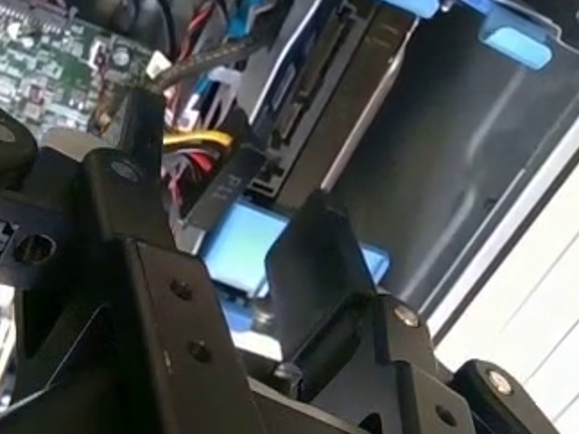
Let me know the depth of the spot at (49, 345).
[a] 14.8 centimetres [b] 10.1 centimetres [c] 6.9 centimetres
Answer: b
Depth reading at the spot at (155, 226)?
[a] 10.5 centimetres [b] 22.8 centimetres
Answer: a
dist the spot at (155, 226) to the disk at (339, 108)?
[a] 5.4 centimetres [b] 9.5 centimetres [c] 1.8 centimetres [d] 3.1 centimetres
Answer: b
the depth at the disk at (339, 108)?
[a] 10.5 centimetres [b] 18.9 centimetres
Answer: b
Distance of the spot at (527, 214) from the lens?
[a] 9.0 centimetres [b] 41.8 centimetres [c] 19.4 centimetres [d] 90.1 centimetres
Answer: c
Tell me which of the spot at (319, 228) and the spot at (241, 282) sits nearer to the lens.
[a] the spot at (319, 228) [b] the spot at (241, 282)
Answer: a
